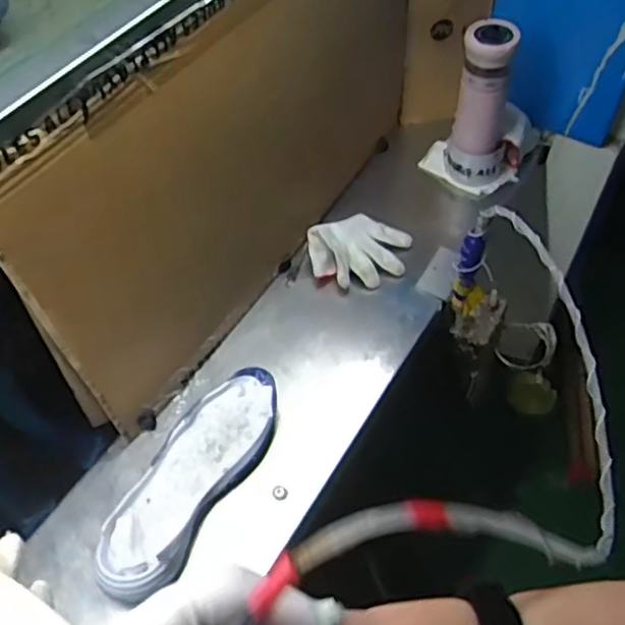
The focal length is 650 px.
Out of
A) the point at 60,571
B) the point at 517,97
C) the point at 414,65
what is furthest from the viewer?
the point at 517,97

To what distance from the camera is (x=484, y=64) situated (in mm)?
893

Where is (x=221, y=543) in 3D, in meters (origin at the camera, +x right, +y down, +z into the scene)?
(-0.096, 0.244, 0.691)

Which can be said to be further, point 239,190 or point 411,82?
point 411,82

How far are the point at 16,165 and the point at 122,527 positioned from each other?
379 millimetres

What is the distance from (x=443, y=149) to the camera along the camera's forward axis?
107.3cm

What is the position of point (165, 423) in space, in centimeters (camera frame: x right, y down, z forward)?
(-17.7, 13.4, 78.5)

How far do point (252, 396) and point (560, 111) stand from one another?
726 millimetres

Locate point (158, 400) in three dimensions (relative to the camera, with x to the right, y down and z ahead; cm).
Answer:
(-18.3, 10.4, 77.3)

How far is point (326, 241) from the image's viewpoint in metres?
0.897

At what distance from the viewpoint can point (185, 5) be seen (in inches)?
21.91

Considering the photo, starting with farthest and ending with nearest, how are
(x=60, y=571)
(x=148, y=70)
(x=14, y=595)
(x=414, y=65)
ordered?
(x=414, y=65)
(x=60, y=571)
(x=148, y=70)
(x=14, y=595)

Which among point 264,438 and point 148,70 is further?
point 264,438

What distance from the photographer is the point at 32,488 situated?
2.602 ft

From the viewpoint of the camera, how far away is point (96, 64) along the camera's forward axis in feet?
1.640

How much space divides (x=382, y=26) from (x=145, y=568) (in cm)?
75.7

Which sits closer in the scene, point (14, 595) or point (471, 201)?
point (14, 595)

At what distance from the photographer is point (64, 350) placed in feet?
1.998

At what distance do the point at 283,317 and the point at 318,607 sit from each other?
1.945 feet

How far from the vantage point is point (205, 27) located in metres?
0.591

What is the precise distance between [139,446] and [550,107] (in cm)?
85.7

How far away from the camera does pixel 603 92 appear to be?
1019 mm

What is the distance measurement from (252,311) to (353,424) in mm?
209
